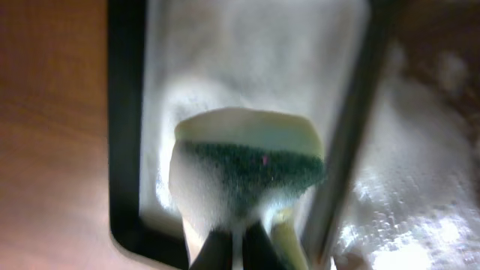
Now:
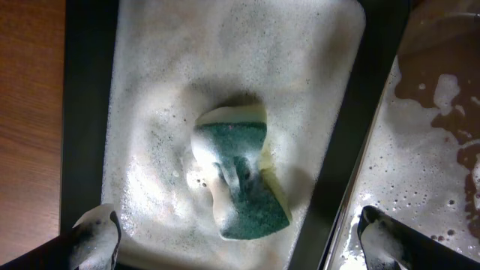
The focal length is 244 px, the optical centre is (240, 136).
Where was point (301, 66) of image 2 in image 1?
[308, 54]
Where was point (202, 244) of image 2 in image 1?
hidden
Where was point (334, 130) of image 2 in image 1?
[342, 112]
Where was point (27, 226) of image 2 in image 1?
[84, 197]
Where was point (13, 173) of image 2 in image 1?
[72, 154]
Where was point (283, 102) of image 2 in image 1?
[293, 88]
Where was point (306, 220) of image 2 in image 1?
[317, 197]
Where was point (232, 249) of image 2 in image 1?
hidden
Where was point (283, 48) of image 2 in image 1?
[291, 38]
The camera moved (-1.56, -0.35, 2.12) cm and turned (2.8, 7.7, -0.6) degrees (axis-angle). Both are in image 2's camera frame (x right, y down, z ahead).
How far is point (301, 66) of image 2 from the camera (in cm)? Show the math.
In image 1: (308, 54)
Lens distortion: small
With the camera's turn undone = (308, 54) rotated by (-2.8, -7.7, 0.6) degrees = (274, 70)
Shift in x = 274 - 301 = -27 px
Pixels from centre = 274 - 240 = 34 px
Depth = (focal length * move right - pixels from centre * move ahead) / shift = (244 * (-1.56) - 34 * 2.12) / (-27) = (-380.64 - 72.08) / (-27) = -452.72 / (-27) = 16.8 cm
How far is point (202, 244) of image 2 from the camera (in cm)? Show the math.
In image 1: hidden, so can't triangulate
Estimated depth: about 21.3 cm
